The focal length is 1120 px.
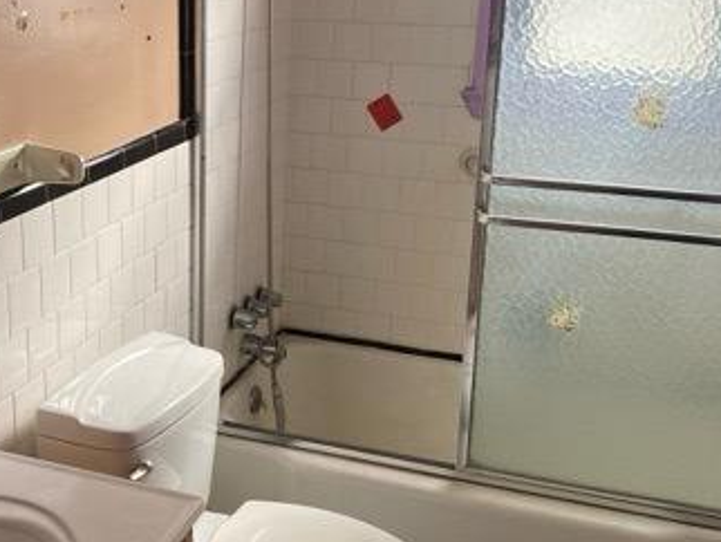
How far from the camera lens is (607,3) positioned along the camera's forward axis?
2307mm

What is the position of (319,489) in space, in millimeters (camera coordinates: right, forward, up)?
(-102, 2728, -527)

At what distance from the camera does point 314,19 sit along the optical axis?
3.27 metres

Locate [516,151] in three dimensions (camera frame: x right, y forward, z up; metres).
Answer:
(0.33, 2.45, 0.26)

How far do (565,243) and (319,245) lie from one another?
3.73 feet

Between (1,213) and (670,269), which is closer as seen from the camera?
(1,213)

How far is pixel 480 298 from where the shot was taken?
2.59 meters

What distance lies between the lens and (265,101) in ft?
10.4

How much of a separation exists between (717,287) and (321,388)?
1429 mm

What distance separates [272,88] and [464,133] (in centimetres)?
56

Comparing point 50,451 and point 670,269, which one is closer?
point 50,451

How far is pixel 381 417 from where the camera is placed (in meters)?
3.52

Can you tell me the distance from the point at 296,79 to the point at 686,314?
54.4 inches

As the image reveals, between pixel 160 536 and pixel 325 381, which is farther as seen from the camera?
pixel 325 381

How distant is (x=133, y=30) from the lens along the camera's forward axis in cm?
233

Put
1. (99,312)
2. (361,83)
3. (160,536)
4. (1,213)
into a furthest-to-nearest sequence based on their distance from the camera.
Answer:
(361,83)
(99,312)
(1,213)
(160,536)

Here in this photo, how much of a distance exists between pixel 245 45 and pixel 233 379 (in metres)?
0.93

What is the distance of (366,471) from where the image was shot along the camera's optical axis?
2694 mm

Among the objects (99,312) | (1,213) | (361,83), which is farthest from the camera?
(361,83)

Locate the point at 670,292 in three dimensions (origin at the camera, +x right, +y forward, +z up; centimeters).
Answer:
(65, 249, -4)

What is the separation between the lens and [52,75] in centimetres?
204

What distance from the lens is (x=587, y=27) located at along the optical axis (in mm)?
2331

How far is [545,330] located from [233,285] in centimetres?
95
